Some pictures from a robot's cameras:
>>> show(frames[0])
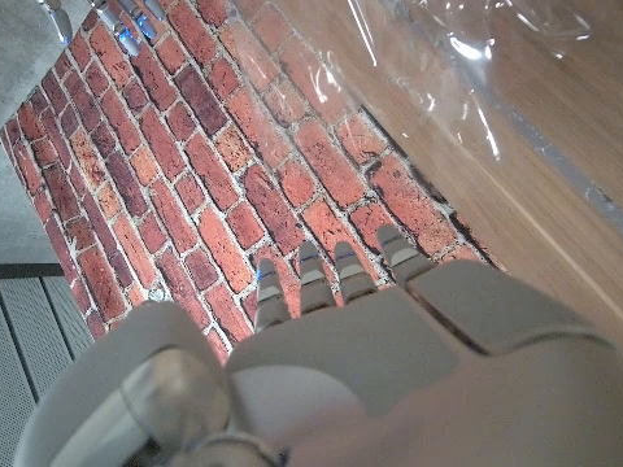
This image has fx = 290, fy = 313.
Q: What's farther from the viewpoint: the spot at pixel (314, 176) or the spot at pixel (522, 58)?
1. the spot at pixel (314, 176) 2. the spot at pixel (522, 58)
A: 1
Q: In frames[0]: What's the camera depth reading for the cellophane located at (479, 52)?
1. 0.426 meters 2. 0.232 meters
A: 2
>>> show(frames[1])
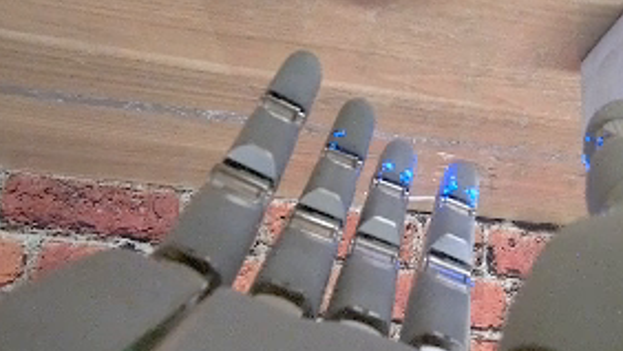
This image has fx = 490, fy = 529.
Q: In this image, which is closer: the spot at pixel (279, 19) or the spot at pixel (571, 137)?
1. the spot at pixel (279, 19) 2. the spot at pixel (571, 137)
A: 1
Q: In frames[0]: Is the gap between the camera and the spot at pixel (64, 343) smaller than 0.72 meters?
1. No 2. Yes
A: 1
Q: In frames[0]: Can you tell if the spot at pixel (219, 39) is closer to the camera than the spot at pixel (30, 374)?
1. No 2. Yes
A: 2
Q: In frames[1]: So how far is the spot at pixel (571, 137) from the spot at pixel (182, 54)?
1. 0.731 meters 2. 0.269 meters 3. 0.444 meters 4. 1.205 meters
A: 2
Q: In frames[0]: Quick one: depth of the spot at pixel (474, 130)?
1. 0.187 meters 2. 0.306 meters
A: 2
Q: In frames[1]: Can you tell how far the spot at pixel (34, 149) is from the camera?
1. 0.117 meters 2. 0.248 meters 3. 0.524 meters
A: 3
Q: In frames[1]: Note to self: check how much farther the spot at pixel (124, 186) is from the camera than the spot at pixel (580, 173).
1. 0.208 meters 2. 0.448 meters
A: 1
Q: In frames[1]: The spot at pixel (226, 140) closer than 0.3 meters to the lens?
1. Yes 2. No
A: 2
